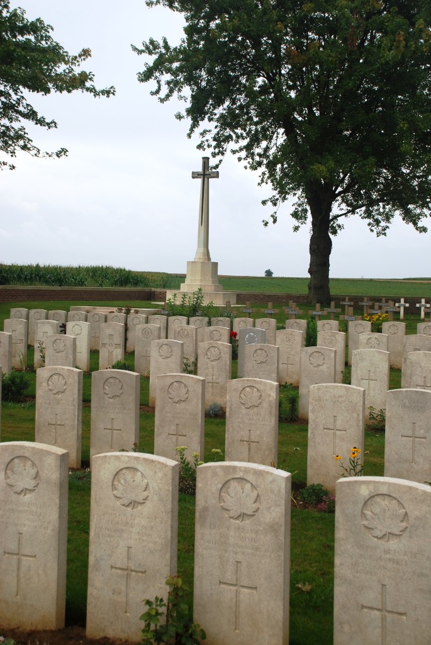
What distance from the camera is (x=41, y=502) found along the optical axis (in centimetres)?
393

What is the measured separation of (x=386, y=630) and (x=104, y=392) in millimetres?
4017

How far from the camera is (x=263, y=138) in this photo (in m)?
27.4

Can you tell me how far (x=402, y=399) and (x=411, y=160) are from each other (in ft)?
68.3

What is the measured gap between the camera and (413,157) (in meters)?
24.5

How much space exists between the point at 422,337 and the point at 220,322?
509 cm

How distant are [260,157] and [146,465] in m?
25.3

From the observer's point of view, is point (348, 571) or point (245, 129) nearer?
point (348, 571)

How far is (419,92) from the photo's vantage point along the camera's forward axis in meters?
26.0

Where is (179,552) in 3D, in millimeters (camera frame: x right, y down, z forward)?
(-265, 1696, 4930)

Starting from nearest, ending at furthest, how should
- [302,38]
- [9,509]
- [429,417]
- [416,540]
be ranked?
[416,540] → [9,509] → [429,417] → [302,38]

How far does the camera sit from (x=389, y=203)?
27719 mm

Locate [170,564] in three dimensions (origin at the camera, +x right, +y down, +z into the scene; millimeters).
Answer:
(-249, 1351, 3723)

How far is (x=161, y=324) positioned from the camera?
15109mm

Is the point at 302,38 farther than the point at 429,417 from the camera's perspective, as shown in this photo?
Yes

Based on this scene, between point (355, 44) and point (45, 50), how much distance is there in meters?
10.8

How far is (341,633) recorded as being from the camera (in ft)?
11.7

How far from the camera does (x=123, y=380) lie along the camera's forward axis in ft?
22.0

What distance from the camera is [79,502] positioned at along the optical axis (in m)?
5.78

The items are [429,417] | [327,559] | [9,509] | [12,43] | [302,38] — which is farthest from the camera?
[302,38]

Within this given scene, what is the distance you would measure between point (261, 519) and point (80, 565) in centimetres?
176

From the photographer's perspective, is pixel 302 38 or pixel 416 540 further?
pixel 302 38

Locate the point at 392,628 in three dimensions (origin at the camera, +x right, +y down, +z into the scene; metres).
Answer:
(0.92, 1.59, 3.46)
